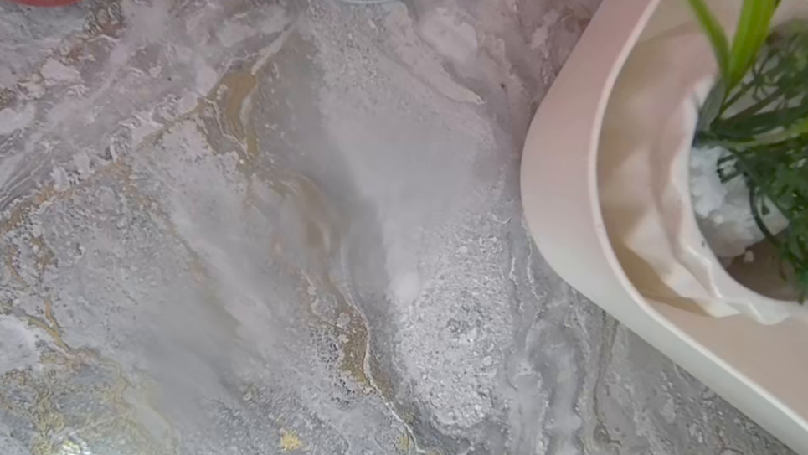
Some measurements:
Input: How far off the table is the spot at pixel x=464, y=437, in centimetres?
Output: Roughly 0.0 centimeters
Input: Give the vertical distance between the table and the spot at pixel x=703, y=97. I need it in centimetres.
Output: Roughly 8.4 centimeters
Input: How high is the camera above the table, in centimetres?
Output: Roughly 22.1 centimeters
